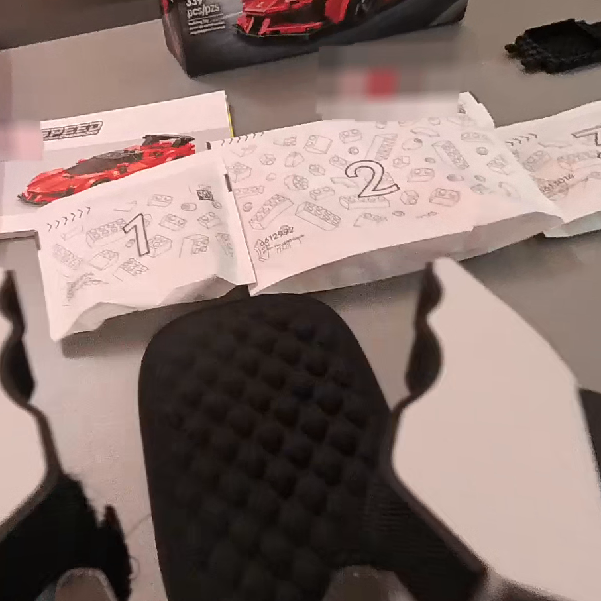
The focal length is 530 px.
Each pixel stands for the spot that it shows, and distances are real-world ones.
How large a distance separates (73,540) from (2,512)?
0.711 feet

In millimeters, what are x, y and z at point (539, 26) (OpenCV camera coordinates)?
(209, -247, 516)

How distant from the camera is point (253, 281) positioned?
0.319 metres

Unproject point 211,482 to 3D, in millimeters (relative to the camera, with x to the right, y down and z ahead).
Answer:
(-44, 86, 252)

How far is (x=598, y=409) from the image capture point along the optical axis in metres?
0.089

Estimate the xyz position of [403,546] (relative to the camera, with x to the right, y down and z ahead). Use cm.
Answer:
(1.3, 3.3, 7.4)

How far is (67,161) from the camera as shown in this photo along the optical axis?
0.393 metres

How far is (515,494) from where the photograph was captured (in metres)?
0.074

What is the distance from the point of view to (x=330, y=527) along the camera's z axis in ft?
0.802

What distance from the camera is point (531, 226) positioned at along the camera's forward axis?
0.343 meters

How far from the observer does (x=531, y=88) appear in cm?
46.2

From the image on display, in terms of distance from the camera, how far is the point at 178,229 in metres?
0.324

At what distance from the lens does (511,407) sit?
0.288ft
